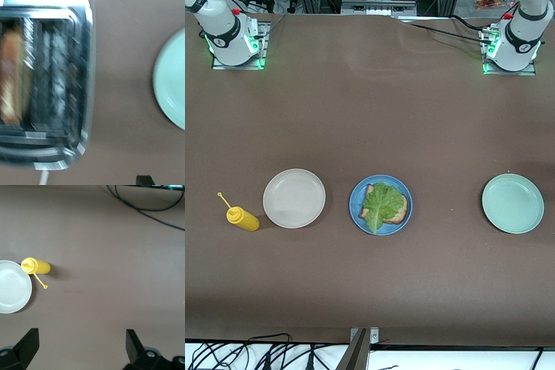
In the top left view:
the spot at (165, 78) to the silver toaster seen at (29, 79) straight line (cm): 26.8
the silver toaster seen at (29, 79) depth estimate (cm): 37.2
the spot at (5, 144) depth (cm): 38.7
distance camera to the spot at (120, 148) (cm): 59.0
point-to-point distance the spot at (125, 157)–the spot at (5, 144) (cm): 27.6
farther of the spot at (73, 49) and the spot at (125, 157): spot at (125, 157)
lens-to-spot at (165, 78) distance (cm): 54.5
